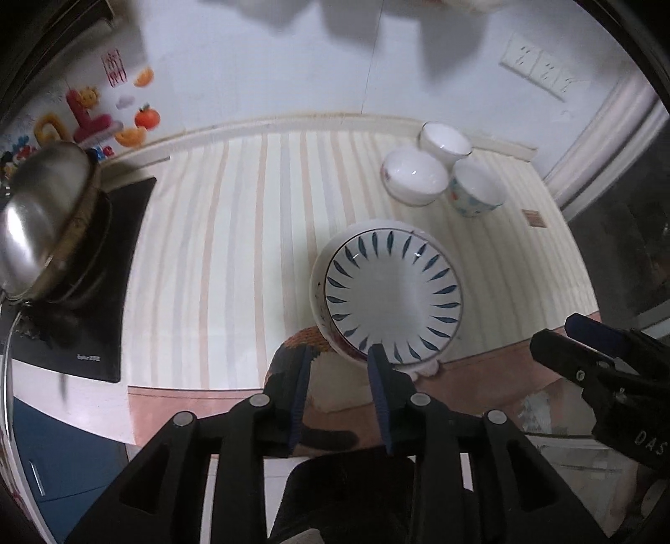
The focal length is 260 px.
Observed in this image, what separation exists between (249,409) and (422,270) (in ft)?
1.03

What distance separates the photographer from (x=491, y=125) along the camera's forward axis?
461 mm

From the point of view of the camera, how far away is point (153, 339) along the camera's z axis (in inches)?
11.59

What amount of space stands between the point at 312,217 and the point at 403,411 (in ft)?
1.15

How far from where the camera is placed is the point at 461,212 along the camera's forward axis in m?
0.42

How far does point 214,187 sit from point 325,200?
0.20 metres

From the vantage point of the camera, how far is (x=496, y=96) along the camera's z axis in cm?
37.7

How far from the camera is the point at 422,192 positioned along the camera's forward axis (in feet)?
1.21

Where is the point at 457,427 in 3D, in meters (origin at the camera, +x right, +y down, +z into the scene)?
(0.038, 0.045, 0.065)

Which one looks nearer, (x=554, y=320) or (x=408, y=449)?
(x=408, y=449)

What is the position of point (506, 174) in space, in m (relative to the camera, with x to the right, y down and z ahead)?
(0.428, -0.277, 0.502)

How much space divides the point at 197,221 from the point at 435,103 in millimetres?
522

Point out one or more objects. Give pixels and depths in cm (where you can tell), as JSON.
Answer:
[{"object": "larger white plate", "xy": [317, 284], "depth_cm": 29.9}, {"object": "white bowl", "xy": [415, 176], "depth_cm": 39.3}, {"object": "metal pot", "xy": [41, 217]}, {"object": "black cooktop", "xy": [104, 271]}, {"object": "blue-dotted bowl", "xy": [475, 190], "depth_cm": 38.2}, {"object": "striped tablecloth", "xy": [230, 250], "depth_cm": 35.5}]

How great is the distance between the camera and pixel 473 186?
384 mm

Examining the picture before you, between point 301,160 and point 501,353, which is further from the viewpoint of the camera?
point 301,160

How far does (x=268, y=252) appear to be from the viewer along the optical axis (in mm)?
359

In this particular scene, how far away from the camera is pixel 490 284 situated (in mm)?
375

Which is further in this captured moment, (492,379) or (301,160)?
(301,160)
